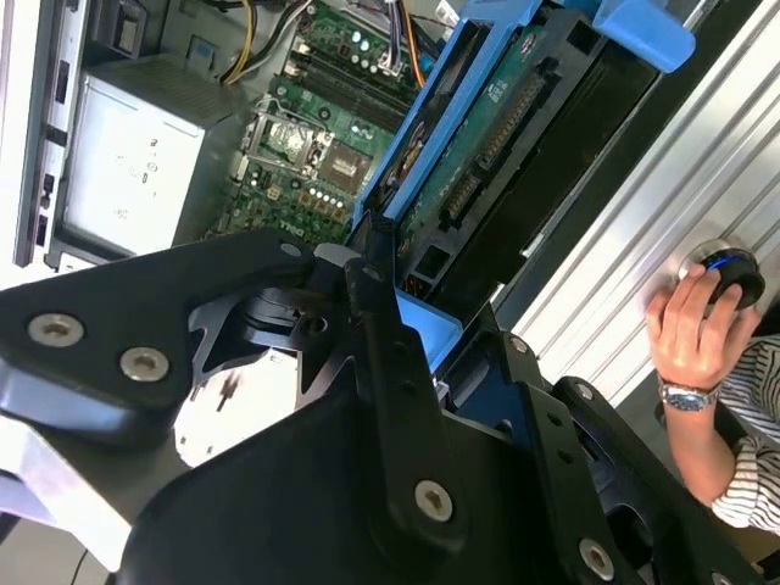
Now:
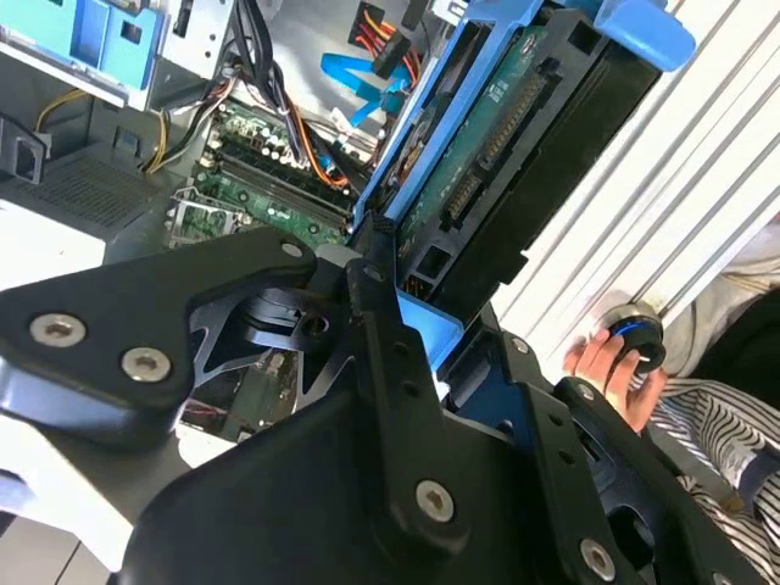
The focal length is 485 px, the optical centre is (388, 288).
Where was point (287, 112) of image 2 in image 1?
[394, 2]
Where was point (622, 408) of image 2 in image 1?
[719, 348]
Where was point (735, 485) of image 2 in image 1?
out of view
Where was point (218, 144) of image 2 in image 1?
[306, 48]
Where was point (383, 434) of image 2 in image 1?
on the gripper
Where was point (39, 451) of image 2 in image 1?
on the gripper
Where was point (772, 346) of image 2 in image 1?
out of view
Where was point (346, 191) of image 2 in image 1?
hidden
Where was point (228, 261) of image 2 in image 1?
on the gripper
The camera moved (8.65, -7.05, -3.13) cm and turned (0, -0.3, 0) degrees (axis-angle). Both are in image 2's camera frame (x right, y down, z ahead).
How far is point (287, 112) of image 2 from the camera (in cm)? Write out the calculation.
In image 1: (394, 2)
Lens distortion: small
With the camera's turn undone = (394, 2) rotated by (0, 0.3, 0) degrees = (397, 2)
Disparity in x = 397 − 287 = 110 px
Pixels from centre = 397 − 388 = 9 px
Depth = (focal length × move right − pixels from centre × move ahead) ÷ disparity = (485 × 8.65 − 9 × (-3.13)) ÷ 110 = (4195.25 − (-28.17)) ÷ 110 = 4223.42 ÷ 110 = 38.4 cm
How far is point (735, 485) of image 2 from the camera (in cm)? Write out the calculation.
In image 1: out of view, so can't triangulate
Estimated depth ≈ 66.6 cm
